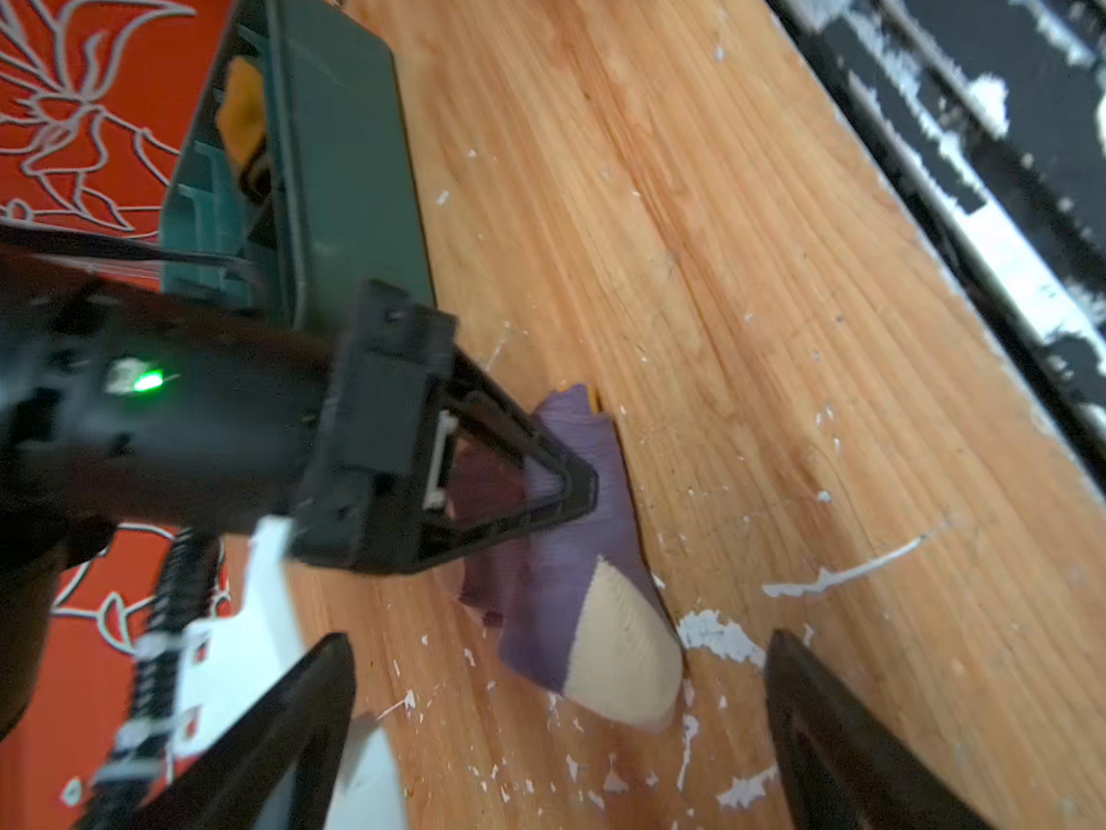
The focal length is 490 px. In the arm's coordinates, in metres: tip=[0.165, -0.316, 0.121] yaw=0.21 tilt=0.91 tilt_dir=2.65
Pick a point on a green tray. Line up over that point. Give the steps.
Green tray: pixel (344, 184)
Going straight down, the gripper lands at: (760, 549)
Offset right in the image ≈ -0.194 m
Offset up in the image ≈ 0.162 m
Image right, in the arm's axes = (cos(yaw), sin(yaw)) = (cos(0.21), sin(0.21)) = (0.978, 0.208)
Image up, in the arm's axes = (-sin(yaw), cos(yaw)) = (-0.208, 0.978)
Move = offset right * image right + offset up * image up = -0.194 * (0.978, 0.208) + 0.162 * (-0.208, 0.978) = (-0.223, 0.118) m
New position = tip + move = (0.165, -0.316) + (-0.223, 0.118) = (-0.058, -0.198) m
Distance to move = sqrt((-0.223)^2 + 0.118^2) = 0.252 m
Lined up already (within 0.02 m)? 0.252 >= 0.02, so no
